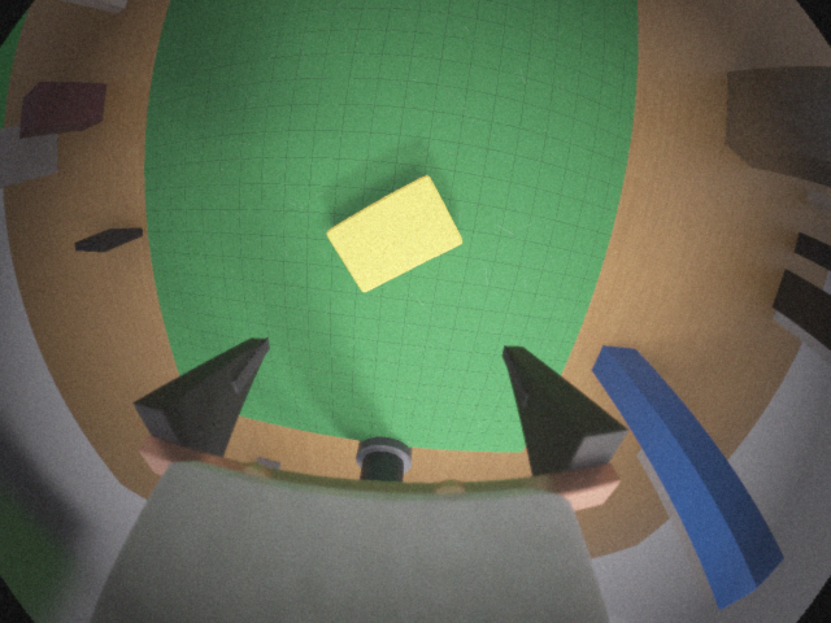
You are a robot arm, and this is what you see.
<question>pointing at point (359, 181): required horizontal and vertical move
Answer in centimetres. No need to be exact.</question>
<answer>left 5, up 5</answer>
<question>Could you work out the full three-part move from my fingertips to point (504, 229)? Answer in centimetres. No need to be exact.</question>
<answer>right 10, up 0, forward 22</answer>
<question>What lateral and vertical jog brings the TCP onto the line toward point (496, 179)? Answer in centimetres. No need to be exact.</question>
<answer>right 9, up 6</answer>
